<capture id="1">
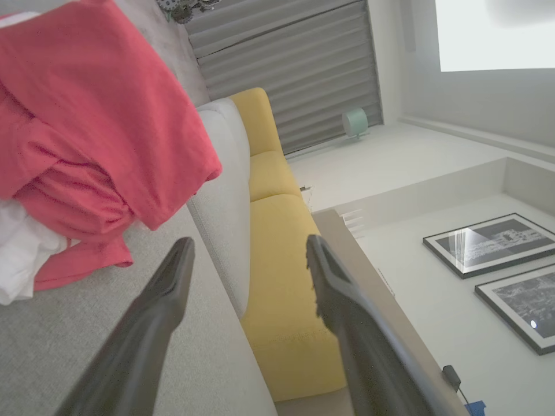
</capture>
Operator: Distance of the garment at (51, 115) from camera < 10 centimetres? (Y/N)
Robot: N
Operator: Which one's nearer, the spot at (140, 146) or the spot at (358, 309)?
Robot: spot at (358, 309)
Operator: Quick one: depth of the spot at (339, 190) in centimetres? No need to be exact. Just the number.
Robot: 239
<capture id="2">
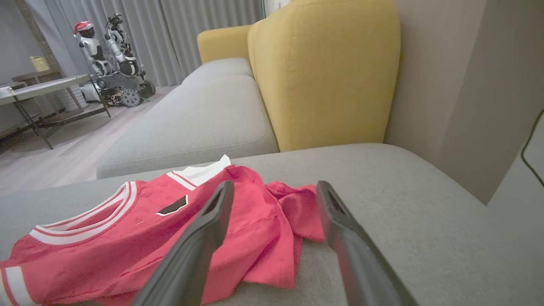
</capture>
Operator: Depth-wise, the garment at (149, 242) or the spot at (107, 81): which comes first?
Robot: garment at (149, 242)
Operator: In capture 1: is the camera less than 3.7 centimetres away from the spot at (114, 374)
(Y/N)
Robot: N
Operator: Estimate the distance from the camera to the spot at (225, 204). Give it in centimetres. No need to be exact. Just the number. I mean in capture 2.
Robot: 9
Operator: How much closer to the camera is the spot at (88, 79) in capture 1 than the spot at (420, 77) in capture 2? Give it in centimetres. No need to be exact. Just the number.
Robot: 31
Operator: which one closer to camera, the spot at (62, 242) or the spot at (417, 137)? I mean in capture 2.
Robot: spot at (62, 242)
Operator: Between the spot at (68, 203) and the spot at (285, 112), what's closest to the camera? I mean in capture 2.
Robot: spot at (68, 203)
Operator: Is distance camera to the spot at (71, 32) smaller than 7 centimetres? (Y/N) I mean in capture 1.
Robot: N
